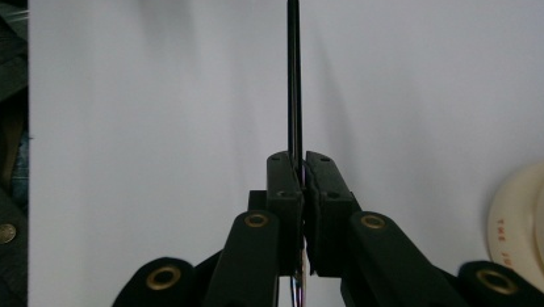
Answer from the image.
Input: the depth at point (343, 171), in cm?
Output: 18.6 cm
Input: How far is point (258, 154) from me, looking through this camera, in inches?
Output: 7.5 in
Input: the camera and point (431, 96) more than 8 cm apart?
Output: Yes
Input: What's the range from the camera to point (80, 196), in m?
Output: 0.186 m
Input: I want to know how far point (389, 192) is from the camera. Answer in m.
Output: 0.181 m
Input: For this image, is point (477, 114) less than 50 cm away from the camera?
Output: Yes
